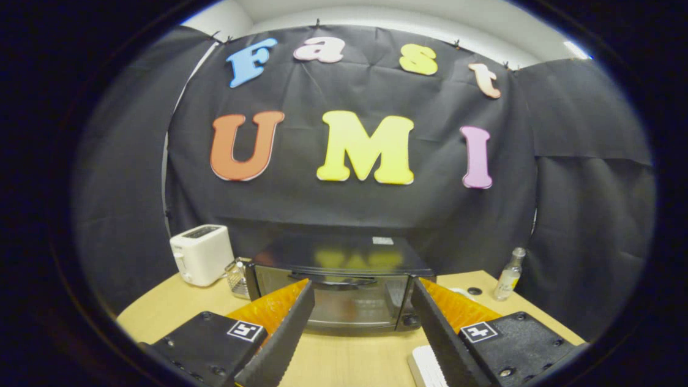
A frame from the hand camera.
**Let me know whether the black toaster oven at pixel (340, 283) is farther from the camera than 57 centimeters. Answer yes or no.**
No.

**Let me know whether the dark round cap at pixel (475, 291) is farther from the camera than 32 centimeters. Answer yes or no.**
Yes.

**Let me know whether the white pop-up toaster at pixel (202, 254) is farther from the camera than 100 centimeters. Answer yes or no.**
No.

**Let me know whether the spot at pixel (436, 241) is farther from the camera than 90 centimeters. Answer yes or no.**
No.

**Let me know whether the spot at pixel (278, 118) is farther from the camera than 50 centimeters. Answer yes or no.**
Yes.

